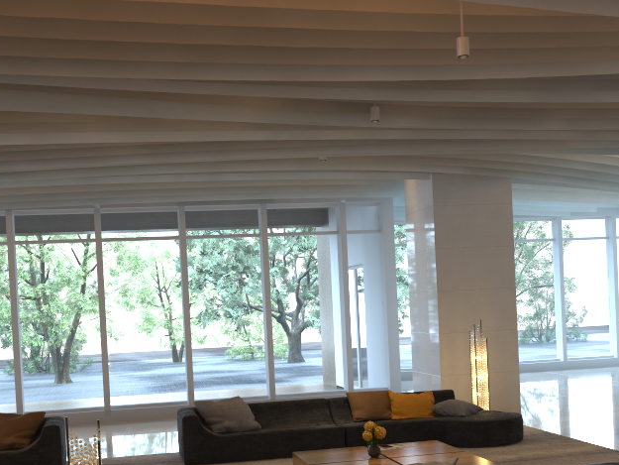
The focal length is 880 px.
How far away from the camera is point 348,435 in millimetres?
10075

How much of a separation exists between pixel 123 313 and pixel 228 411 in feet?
15.8

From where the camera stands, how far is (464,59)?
7087 mm

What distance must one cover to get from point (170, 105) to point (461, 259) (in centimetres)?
643

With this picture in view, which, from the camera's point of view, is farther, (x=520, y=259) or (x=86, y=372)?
(x=520, y=259)

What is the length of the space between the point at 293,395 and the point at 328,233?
2856mm

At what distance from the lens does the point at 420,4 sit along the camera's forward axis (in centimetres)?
661

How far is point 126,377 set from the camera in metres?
14.4

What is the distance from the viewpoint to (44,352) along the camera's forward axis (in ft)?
46.5

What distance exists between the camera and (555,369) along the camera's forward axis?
20.0 meters

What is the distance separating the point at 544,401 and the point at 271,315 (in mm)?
4763

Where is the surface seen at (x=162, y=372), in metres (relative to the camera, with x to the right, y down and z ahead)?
(-2.46, 2.34, 14.55)

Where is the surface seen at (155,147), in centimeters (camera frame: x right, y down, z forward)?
(-176, -96, 1018)

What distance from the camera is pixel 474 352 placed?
1181 centimetres

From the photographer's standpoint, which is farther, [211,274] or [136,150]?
[211,274]

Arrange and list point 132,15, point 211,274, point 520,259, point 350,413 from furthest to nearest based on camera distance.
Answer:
point 520,259, point 211,274, point 350,413, point 132,15

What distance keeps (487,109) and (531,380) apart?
33.3 feet

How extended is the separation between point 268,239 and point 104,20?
920cm

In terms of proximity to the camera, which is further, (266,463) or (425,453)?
(266,463)

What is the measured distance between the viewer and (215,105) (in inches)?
317

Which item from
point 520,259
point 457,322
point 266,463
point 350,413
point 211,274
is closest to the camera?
point 266,463

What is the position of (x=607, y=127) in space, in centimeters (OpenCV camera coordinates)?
(319, -111, 965)

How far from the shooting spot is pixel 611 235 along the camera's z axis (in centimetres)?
2067
